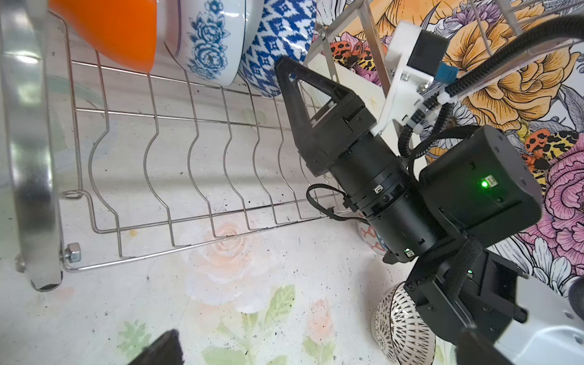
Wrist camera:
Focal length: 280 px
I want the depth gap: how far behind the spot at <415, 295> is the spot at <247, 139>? 0.139 meters
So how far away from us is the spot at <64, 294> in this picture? 0.222 meters
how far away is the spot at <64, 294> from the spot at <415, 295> 0.269 meters
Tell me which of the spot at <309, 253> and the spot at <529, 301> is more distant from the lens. the spot at <309, 253>
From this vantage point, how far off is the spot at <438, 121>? 0.229 meters
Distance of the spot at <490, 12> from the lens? 0.513 meters
